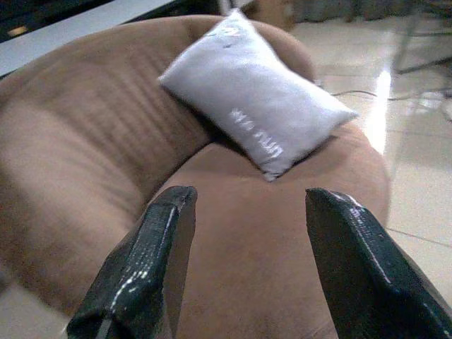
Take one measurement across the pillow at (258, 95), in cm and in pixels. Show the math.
True span: about 20.7 cm
Edges: (225, 132), (285, 66)
Span in the image = sqrt((285 - 225)^2 + (132 - 66)^2) = 89 px
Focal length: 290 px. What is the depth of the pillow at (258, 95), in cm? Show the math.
Distance from the camera = focal length * true span / span in the image = 290 * 20.7 / 89 = 67.4 cm
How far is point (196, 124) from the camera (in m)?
0.841
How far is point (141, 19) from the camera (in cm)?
97.2
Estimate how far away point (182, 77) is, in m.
0.723
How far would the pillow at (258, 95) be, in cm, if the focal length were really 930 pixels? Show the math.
Distance from the camera = focal length * true span / span in the image = 930 * 20.7 / 89 = 216.3 cm
